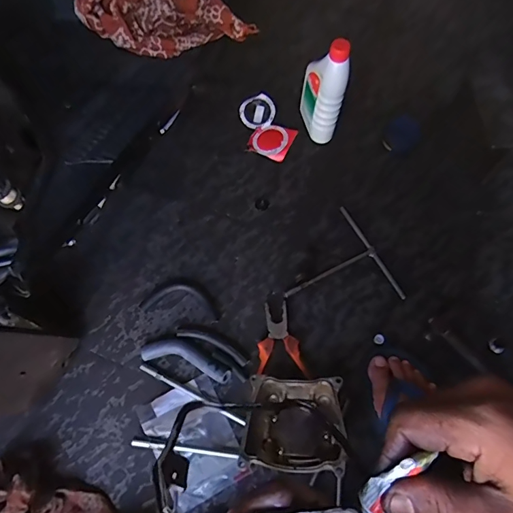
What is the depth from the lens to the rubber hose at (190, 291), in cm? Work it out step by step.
Opposite edges: (139, 305), (219, 315)
Real size across the view ≈ 13.0 cm
Apparent size = √((219 − 139)² + (315 − 305)²) = 81 px
Focal length ≈ 420 px
Depth = focal length × real size ÷ apparent size = 420 × 13.0 ÷ 81 = 67.4 cm
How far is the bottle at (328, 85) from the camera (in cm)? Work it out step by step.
Opposite edges: (338, 38), (312, 141)
Real size across the view ≈ 18.5 cm
Apparent size = √((338 − 312)² + (141 − 38)²) = 106 px
Depth = focal length × real size ÷ apparent size = 420 × 18.5 ÷ 106 = 73.3 cm
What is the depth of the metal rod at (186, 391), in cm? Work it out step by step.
Opposite edges: (140, 363), (245, 421)
Real size across the view ≈ 17.7 cm
Apparent size = √((245 − 140)² + (421 − 363)²) = 120 px
Depth = focal length × real size ÷ apparent size = 420 × 17.7 ÷ 120 = 62.0 cm
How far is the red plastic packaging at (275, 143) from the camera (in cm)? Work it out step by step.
Opposite edges: (252, 132), (290, 148)
Real size across the view ≈ 7.7 cm
Apparent size = √((290 − 252)² + (148 − 132)²) = 41 px
Depth = focal length × real size ÷ apparent size = 420 × 7.7 ÷ 41 = 78.9 cm
